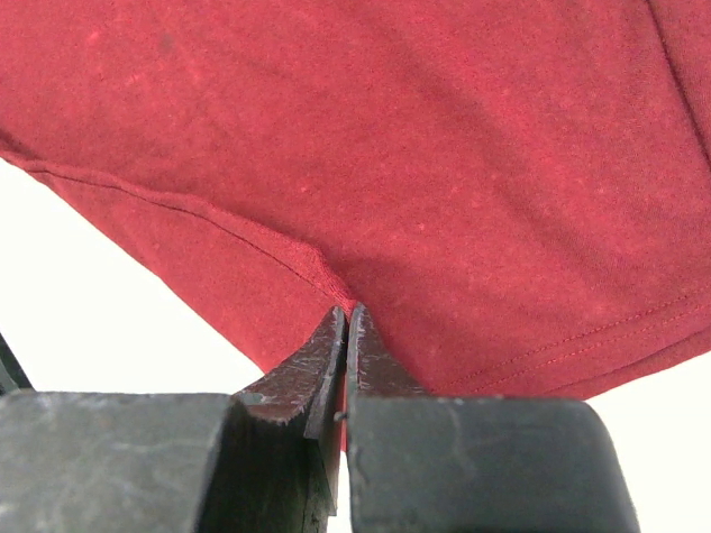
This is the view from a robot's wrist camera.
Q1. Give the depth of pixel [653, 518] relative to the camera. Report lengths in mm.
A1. 198 millimeters

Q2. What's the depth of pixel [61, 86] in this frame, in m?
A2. 0.224 meters

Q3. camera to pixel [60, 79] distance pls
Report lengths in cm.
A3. 22.3 centimeters

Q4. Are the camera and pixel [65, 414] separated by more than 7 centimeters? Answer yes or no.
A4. no

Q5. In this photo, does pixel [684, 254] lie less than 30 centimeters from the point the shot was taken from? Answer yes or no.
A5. yes

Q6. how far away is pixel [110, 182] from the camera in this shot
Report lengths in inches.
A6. 8.6 inches

